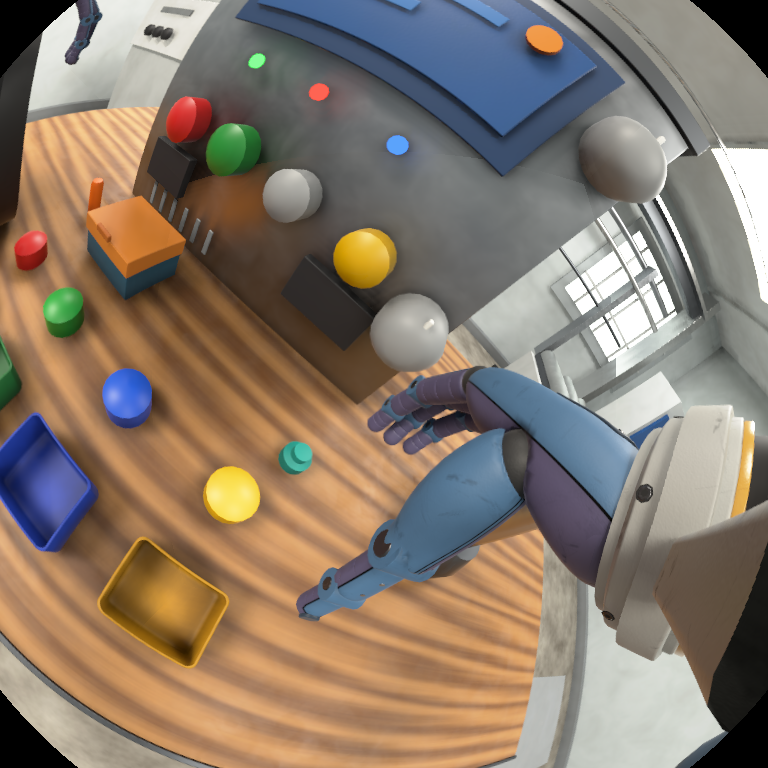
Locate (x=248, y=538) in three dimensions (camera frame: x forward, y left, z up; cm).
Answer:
(27.2, 15.0, -17.1)

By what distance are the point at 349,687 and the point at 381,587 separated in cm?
31.9

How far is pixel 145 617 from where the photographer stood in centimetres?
14.9

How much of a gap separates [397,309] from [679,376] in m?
5.37

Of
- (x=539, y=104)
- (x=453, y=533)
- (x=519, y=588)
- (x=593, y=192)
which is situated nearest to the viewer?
(x=453, y=533)

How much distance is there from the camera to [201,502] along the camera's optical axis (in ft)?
0.85

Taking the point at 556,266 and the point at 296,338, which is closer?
the point at 296,338

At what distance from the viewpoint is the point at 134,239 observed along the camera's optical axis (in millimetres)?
259

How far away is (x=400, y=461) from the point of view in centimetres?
49.1

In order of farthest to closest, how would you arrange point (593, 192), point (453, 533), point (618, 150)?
1. point (593, 192)
2. point (618, 150)
3. point (453, 533)

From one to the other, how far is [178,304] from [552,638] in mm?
3385

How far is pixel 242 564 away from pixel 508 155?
1.636ft

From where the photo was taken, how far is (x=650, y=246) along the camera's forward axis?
7.475 feet

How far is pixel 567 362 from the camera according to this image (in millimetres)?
3626

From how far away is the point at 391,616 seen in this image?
31.9 centimetres

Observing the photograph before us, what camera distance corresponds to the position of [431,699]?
0.26 meters

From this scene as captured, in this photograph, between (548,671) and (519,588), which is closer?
(519,588)

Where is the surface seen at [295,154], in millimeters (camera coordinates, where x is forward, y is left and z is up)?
(277, 109, 283)

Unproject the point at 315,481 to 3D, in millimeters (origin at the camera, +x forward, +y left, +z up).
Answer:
(369, 90, -129)

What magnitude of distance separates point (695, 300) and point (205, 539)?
4.47 metres

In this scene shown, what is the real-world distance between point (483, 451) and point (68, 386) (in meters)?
0.40

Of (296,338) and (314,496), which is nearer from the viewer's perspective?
(314,496)

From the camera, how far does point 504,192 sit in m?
0.25
